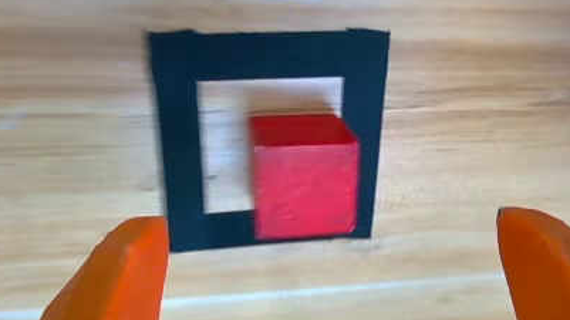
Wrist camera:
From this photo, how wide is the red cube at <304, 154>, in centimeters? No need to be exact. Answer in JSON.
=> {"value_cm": 4}
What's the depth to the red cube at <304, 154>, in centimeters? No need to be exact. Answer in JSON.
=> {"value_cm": 21}
